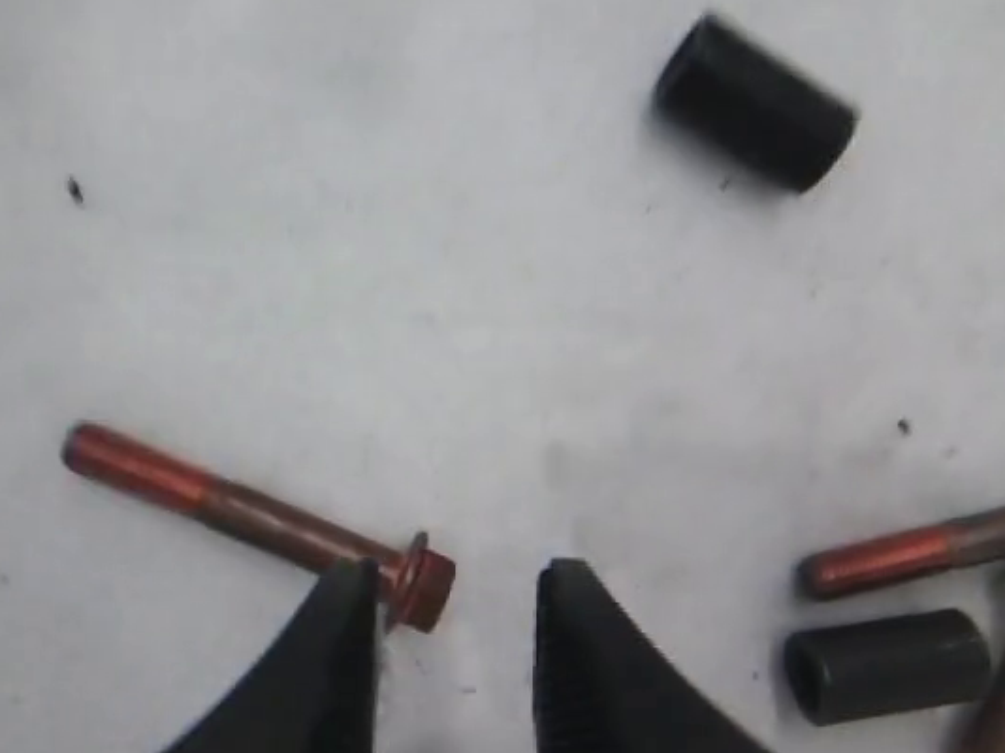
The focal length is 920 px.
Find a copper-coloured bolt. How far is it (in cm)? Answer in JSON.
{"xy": [238, 507], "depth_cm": 17.3}
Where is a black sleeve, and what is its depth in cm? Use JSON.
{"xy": [757, 100], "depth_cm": 16.5}
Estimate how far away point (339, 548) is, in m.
0.176
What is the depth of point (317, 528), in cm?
17.6
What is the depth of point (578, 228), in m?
0.181
